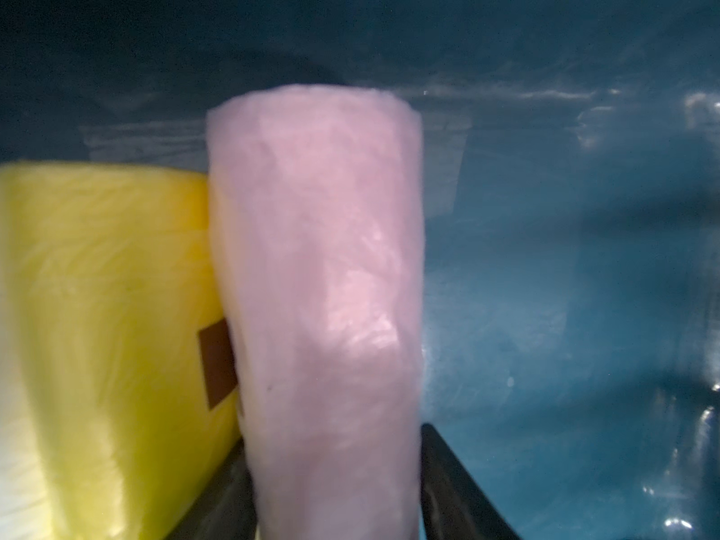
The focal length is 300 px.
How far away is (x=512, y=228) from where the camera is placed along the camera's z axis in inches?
4.34

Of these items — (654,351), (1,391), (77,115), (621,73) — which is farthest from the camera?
(654,351)

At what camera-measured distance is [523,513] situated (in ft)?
0.46

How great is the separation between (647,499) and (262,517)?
18.2 cm

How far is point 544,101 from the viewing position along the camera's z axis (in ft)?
0.34

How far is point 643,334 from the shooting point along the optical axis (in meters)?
0.13

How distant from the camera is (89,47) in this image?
0.230ft

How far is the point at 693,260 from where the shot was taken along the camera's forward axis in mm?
127

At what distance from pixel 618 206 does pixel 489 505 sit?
0.11m

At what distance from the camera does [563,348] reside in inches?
4.91

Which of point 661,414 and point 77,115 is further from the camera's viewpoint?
point 661,414

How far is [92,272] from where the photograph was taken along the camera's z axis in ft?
0.17

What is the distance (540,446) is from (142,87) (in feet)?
0.61

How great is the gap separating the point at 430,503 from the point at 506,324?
6.4cm

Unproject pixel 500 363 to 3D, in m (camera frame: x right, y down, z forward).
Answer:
(0.053, 0.033, 0.120)

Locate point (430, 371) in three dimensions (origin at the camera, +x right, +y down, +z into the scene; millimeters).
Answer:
(26, 35, 115)

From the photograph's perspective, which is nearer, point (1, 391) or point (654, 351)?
point (1, 391)

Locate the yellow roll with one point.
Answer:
(108, 304)

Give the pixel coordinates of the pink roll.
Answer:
[317,261]
